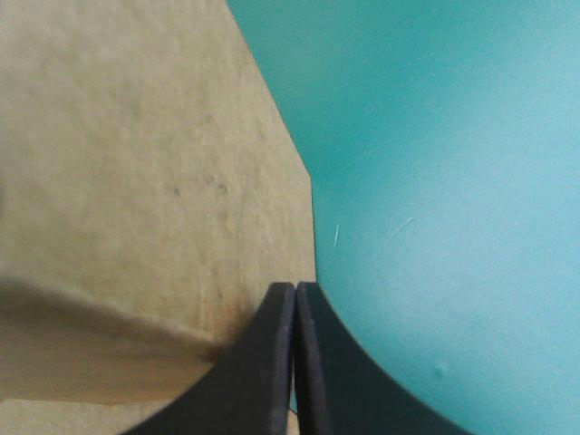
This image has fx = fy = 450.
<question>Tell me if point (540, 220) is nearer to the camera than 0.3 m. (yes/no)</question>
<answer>yes</answer>
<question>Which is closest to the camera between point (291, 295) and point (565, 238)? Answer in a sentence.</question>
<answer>It's point (291, 295).</answer>
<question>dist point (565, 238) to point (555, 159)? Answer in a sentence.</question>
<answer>I'd say 0.037 m.</answer>
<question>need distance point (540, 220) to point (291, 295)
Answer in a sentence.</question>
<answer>They're about 0.142 m apart.</answer>
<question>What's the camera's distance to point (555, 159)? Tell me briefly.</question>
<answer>0.205 m, roughly.</answer>
